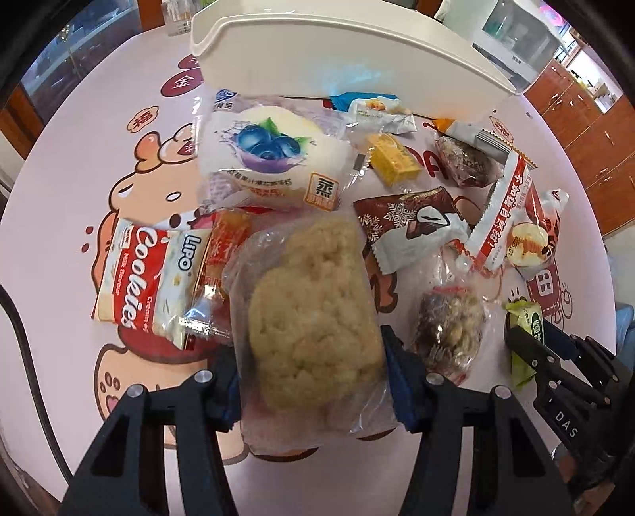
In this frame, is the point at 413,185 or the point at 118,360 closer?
the point at 118,360

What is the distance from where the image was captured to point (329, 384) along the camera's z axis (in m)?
0.079

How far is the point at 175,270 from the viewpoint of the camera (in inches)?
4.41

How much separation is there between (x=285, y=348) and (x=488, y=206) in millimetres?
150

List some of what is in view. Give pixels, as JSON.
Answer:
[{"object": "clear-wrapped rice cake", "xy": [314, 314]}]

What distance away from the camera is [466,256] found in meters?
0.149

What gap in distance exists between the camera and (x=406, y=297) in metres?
0.144

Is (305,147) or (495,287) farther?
(495,287)

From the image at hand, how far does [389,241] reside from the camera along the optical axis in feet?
0.462

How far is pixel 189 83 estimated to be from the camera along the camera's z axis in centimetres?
17.9

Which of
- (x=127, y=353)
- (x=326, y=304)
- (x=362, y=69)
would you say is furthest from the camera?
(x=362, y=69)

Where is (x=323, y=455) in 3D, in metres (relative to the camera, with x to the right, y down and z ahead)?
(0.004, 0.107, 0.110)

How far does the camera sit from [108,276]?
10.6cm

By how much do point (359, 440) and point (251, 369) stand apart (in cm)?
8.6

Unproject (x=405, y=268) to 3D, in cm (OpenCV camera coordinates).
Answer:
(5.7, 0.0, 14.9)

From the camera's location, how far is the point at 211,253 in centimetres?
11.5

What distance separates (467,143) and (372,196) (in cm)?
9.4

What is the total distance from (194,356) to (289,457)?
3.10 inches
